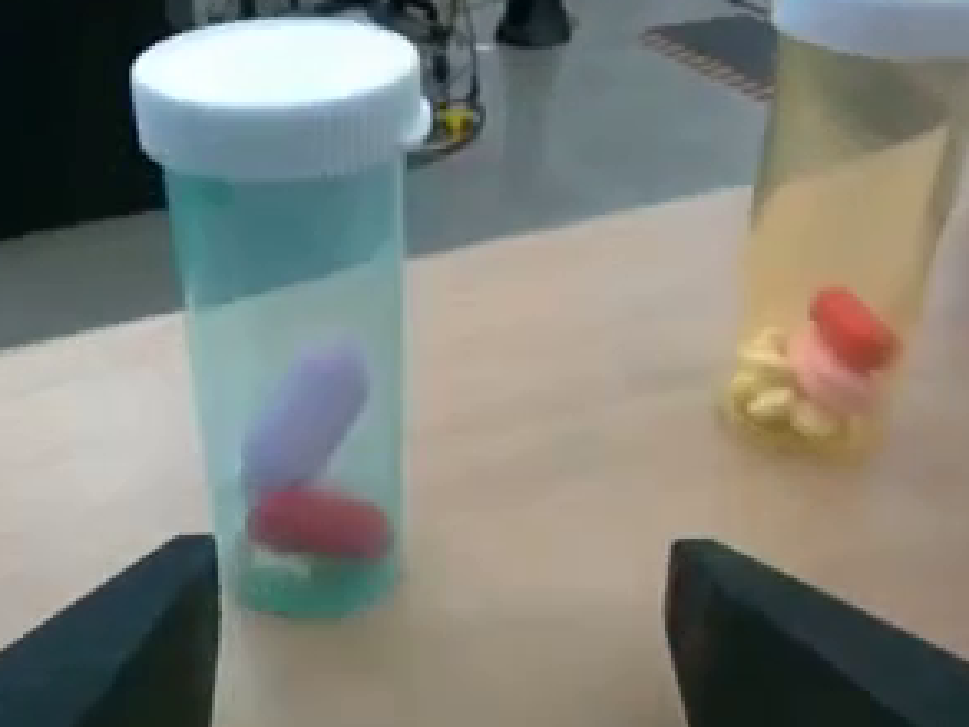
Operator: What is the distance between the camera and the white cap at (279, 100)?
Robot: 0.097 m
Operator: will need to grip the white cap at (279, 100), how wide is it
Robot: 0.026 m
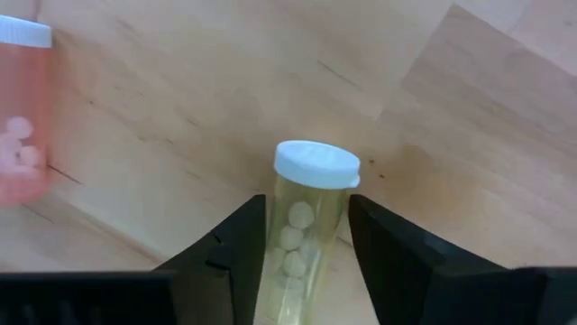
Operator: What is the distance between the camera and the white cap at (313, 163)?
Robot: 0.093 m
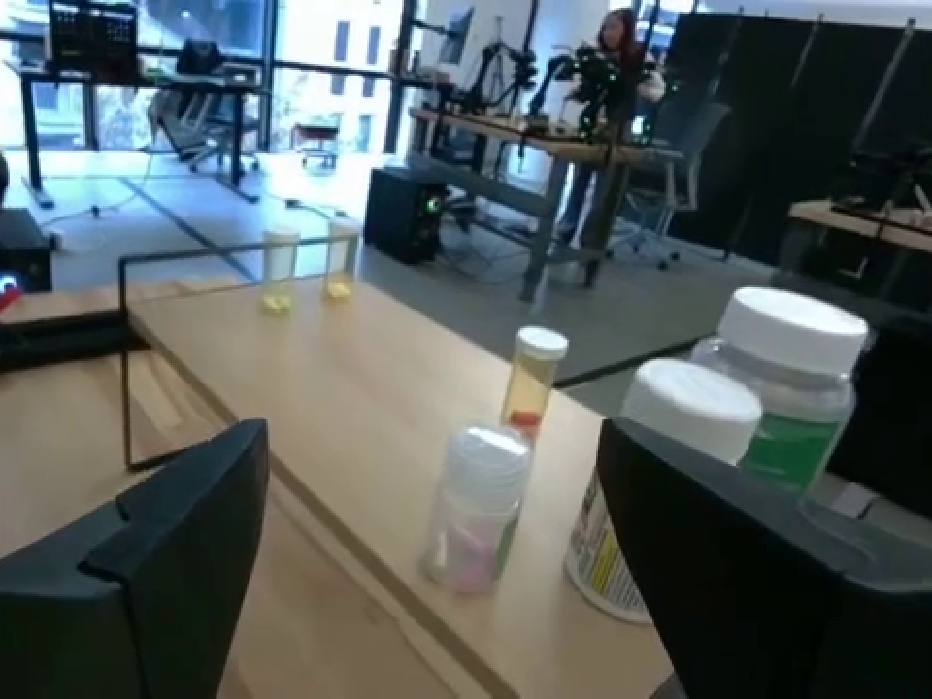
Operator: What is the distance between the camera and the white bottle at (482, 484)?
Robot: 0.236 m
